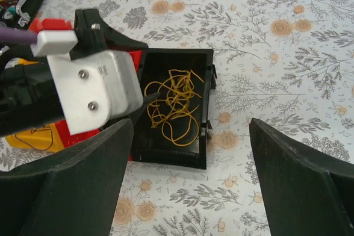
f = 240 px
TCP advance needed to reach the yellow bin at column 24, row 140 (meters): 0.12
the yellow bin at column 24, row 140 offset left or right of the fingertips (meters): 0.30 left
